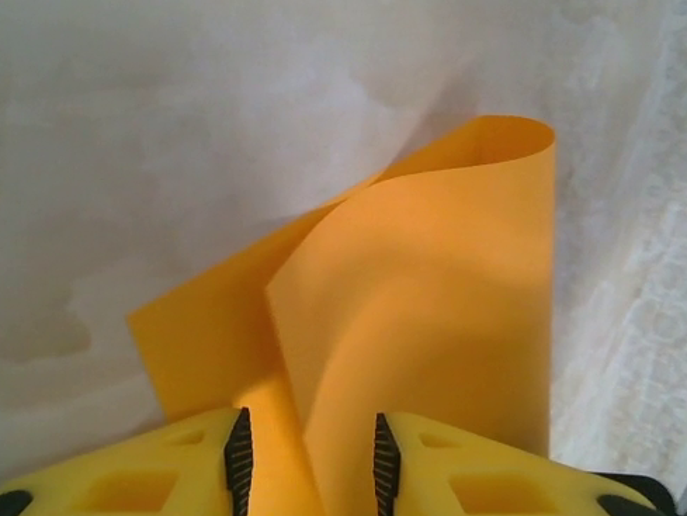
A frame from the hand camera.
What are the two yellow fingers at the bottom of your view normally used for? Gripping and picking things up.
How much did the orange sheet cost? I can't tell its price from the photo.
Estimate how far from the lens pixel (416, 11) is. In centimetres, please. Approximately 10.6 cm.
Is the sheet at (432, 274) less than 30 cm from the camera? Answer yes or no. Yes.
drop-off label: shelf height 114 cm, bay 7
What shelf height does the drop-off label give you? The label gives a shelf height of 114 cm.
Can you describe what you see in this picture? My two yellow gripper fingers with dark ridged tips are over a folded orange sheet lying on a pale, patterned surface.
